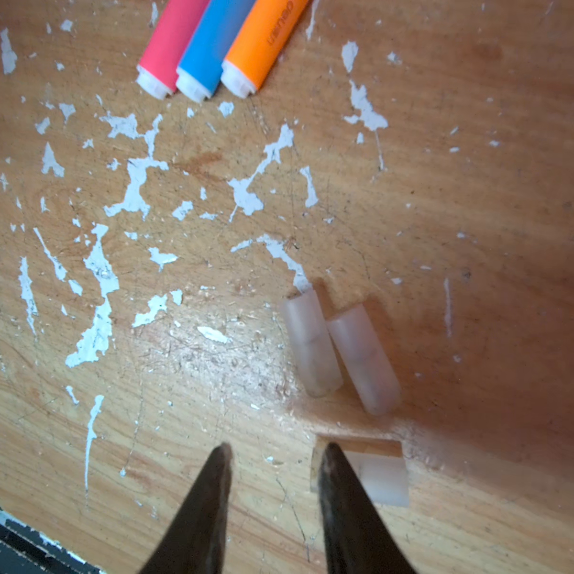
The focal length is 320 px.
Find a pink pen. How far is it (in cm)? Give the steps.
Location: (170, 44)
Opposite edges: (151, 37), (185, 50)
Size in the image = √((185 − 151)² + (50 − 37)²) = 36 px
Real size ≈ 1.4 cm
Distance from the camera = focal length × real size ÷ size in the image = 320 × 1.4 ÷ 36 = 12.4 cm
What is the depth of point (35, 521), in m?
0.179
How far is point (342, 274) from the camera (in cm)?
12.7
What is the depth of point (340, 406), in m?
0.131
